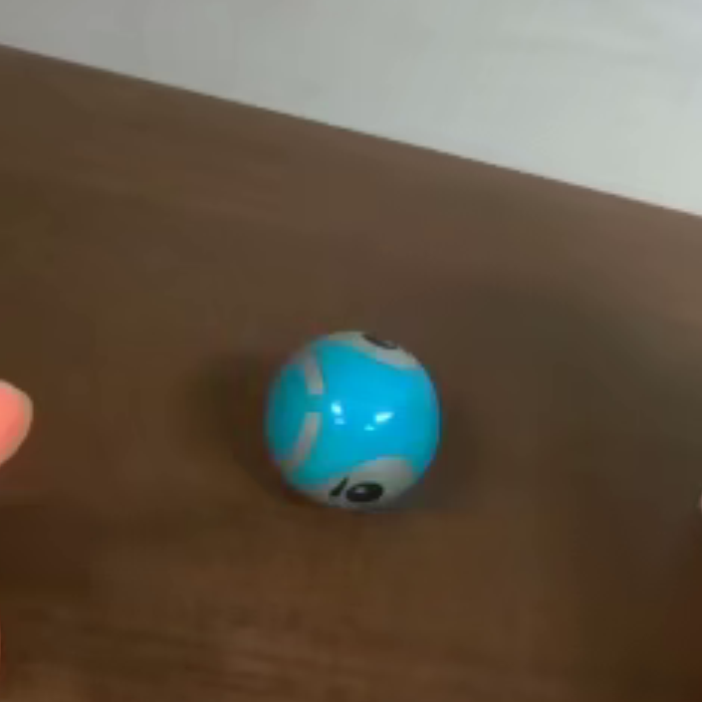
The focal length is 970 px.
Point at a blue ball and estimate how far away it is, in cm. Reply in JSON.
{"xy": [353, 425], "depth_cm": 31.0}
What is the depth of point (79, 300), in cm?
40.6
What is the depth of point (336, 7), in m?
0.58
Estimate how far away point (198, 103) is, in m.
0.60
